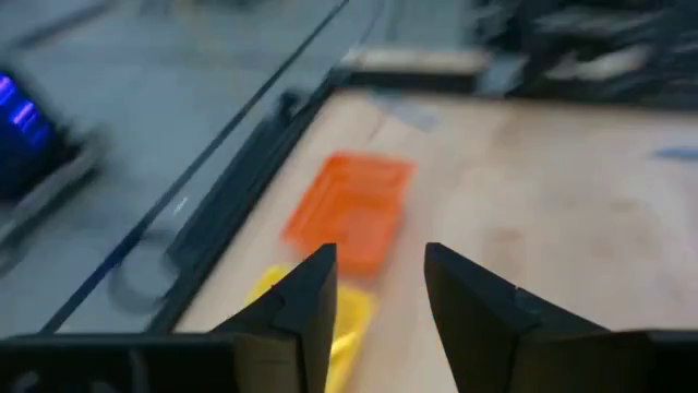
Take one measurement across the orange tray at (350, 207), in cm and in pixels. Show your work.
Physical size ≈ 11.7 cm
Opposite edges: (311, 186), (395, 229)
Size in pixels = sqrt((395 - 311)^2 + (229 - 186)^2) = 94 px
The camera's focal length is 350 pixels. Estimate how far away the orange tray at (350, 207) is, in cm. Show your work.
Depth = focal length * physical size / size in pixels = 350 * 11.7 / 94 = 43.6 cm
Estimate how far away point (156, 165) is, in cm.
209.0
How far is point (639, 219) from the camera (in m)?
0.409
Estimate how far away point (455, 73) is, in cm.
66.2
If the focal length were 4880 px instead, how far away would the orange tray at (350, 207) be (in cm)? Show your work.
Depth = focal length * physical size / size in pixels = 4880 * 11.7 / 94 = 607.4 cm
